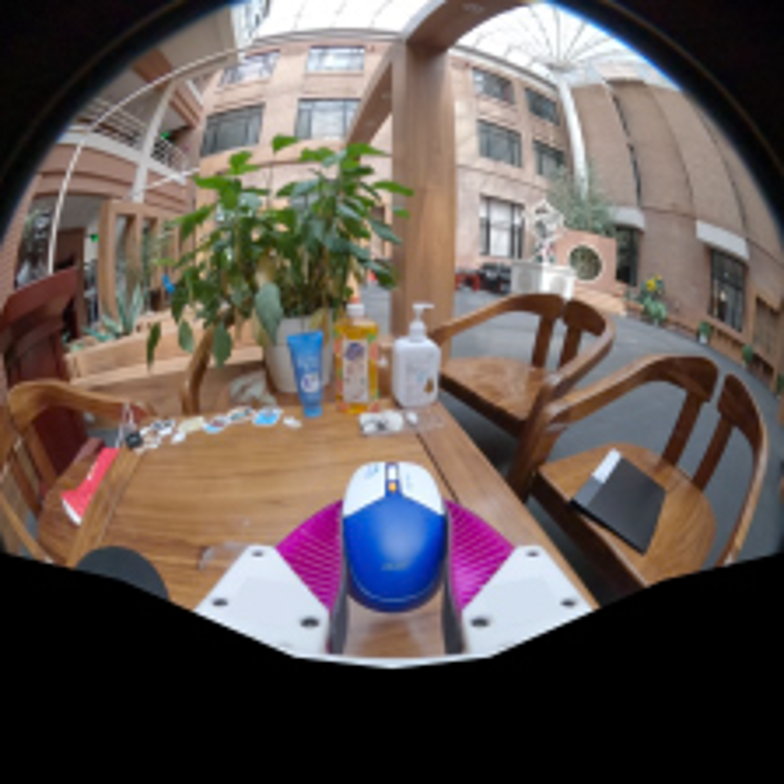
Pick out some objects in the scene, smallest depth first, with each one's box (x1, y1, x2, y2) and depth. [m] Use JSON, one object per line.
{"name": "small sticker", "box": [178, 416, 206, 434], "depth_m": 0.520}
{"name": "yellow liquid bottle", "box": [332, 301, 378, 413], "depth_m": 0.525}
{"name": "blue tube", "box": [287, 332, 322, 416], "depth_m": 0.528}
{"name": "black notebook", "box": [570, 452, 665, 553], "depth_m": 0.529}
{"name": "small sticker", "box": [203, 416, 228, 434], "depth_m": 0.529}
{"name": "small sticker", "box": [252, 406, 280, 427], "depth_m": 0.560}
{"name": "white pump bottle", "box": [392, 304, 441, 410], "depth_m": 0.569}
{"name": "green potted plant", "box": [161, 144, 413, 392], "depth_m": 0.897}
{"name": "wooden chair", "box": [430, 294, 616, 438], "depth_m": 1.078}

